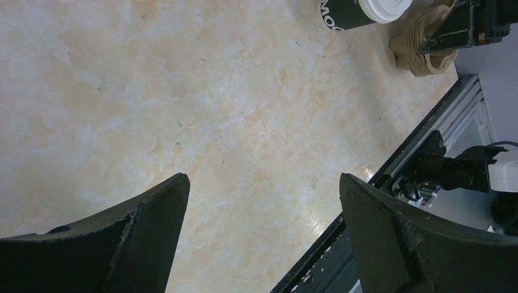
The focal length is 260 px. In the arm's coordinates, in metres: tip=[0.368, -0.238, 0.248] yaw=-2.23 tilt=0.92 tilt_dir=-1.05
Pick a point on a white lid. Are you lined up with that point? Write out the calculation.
White lid: at (380, 15)
Where the gripper would land if lowered straight down: (187, 153)
Gap right in the image ≈ 0.230 m
Gap up in the image ≈ 0.185 m
Image right, in the arm's axes = (cos(yaw), sin(yaw)) = (cos(-2.23), sin(-2.23)) = (-0.612, -0.790)
Image up, in the arm's axes = (-sin(yaw), cos(yaw)) = (0.790, -0.612)
Move = gap right × image right + gap up × image up = 0.230 × (-0.612, -0.790) + 0.185 × (0.790, -0.612) = (0.005, -0.295) m
Goal = tip + move = (0.368, -0.238) + (0.005, -0.295) = (0.373, -0.533) m
Length of the move = √(0.005² + (-0.295)²) = 0.295 m
Lined up (within 0.02 m)? 0.295 ≥ 0.02, so no
